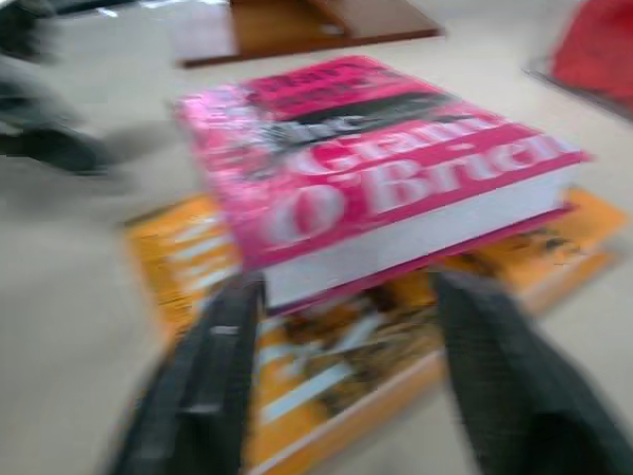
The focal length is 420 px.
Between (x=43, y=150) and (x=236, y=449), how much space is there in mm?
260

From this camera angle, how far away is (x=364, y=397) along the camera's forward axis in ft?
0.527

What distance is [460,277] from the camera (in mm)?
93

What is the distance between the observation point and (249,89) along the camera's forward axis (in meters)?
0.307

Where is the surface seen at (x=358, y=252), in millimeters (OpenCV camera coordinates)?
(17, 6, 171)

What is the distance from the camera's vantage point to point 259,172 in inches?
8.36

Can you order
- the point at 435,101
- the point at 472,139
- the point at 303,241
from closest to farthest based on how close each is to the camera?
the point at 303,241, the point at 472,139, the point at 435,101

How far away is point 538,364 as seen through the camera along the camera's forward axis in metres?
0.066

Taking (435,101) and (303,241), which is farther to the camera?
(435,101)

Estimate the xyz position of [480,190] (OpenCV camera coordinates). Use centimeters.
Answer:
(7.0, -2.0, 17.8)

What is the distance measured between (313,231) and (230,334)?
0.324ft

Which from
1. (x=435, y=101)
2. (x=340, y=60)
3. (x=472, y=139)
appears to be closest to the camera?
(x=472, y=139)

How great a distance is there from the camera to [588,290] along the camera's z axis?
8.59 inches

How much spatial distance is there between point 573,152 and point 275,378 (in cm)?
16.5

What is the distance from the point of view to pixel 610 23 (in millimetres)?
332

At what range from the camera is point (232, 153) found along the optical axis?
235 millimetres

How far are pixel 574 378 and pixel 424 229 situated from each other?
115mm

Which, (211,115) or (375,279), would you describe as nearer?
(375,279)

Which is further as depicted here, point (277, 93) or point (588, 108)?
point (588, 108)

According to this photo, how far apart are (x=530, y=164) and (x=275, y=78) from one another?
0.201 meters

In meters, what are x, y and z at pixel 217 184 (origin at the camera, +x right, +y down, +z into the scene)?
(-0.051, -0.028, 0.215)

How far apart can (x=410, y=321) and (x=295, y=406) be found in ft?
0.205

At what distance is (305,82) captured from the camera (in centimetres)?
30.3
